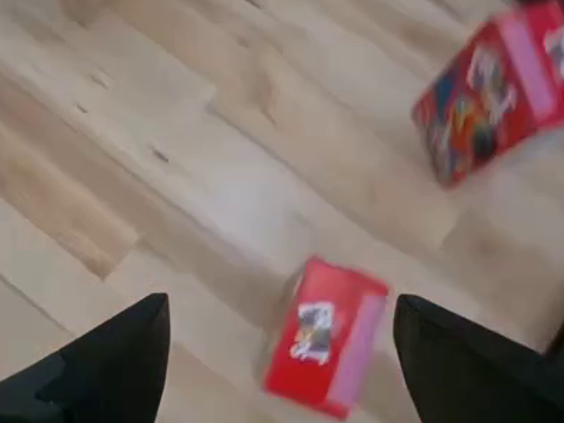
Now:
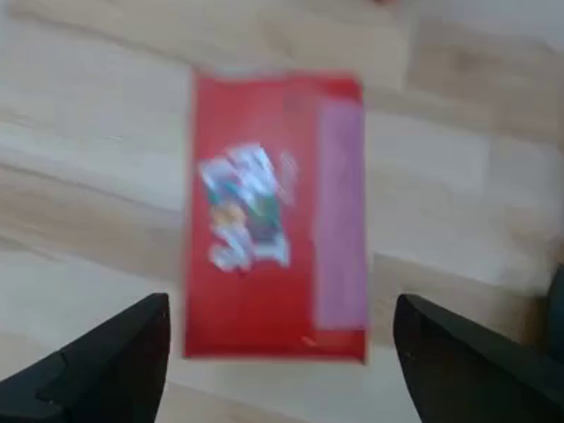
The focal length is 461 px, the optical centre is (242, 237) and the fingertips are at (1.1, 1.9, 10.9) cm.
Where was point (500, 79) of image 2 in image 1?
[503, 268]
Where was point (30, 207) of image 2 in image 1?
[176, 235]
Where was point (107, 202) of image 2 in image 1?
[222, 247]
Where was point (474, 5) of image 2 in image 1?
[506, 212]
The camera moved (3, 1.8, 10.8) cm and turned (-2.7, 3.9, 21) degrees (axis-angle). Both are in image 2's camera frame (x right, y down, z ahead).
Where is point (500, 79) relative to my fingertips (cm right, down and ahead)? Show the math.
Match in image 1: (503, 268)
Lens distortion: small
Corrected for the turn = (503, 268) rotated by (2.7, -3.9, -21) degrees = (454, 159)
Parallax in y = 159 - 79 = 80 px
Pixels from centre = 159 - 237 = -78 px
Depth = (focal length · move down - pixels from centre · move ahead) / parallax = (461 · 1.8 - (-78) · 10.8) / 80 = (829.8 - (-842.4)) / 80 = 1672.2 / 80 = 20.9 cm
Right of the camera ≈ 11.8 cm
Down from the camera ≈ -7.3 cm
From the fingertips = (right, down, depth) - fingertips = (11.8, -7.3, 20.9) - (1.1, 1.9, 10.9) = (10.7, -9.2, 10.0) cm
Between the fingers? no
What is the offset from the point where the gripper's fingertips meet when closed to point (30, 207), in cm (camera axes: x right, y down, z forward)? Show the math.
Match in image 1: (176, 235)
Lens distortion: small
Corrected for the turn = (176, 235) rotated by (2.7, -3.9, -21) degrees = (144, 243)
Parallax in x = 144 - 30 = 114 px
Pixels from centre = 144 - 242 = -98 px
Depth = (focal length · move right - pixels from centre · move ahead) / parallax = (461 · 3 - (-98) · 10.8) / 114 = (1383 - (-1058.4)) / 114 = 2441.4 / 114 = 21.4 cm
Right of the camera = (x - centre x) · depth / focal length = (30 - 242) · 21.4 / 461 = -9.8 cm
Down from the camera = (y - centre y) · depth / focal length = (207 - 237) · 21.4 / 461 = -1.4 cm
From the fingertips = (right, down, depth) - fingertips = (-9.8, -1.4, 21.4) - (1.1, 1.9, 10.9) = (-10.9, -3.3, 10.5) cm
Between the fingers? no
